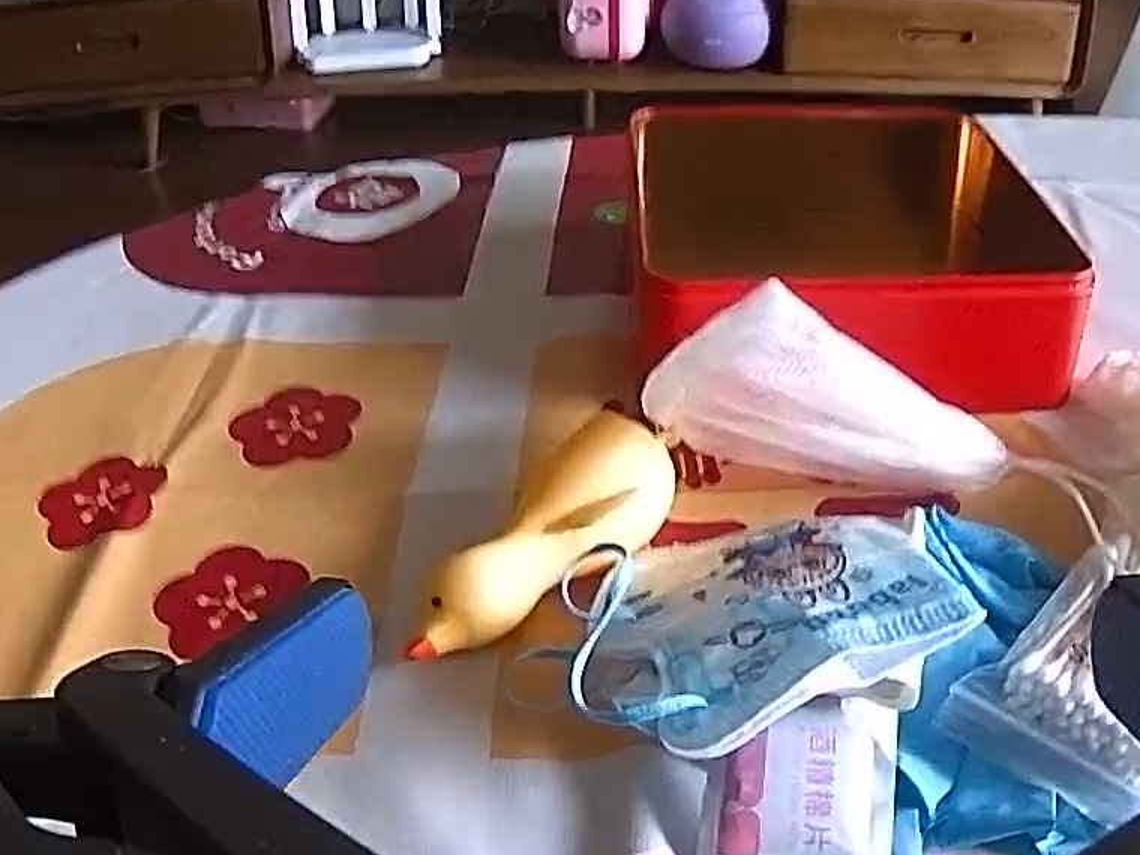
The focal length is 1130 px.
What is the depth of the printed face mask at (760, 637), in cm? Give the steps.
Actual size ~ 10.5 cm
Endpoints: (570, 678), (968, 593)
Size in the image = sqrt((968 - 570)**2 + (678 - 593)**2) = 407 px
Depth = focal length * actual size / size in the image = 1130 * 10.5 / 407 = 29.2 cm
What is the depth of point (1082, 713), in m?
0.282
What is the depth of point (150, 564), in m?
0.345
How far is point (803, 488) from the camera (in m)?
0.396
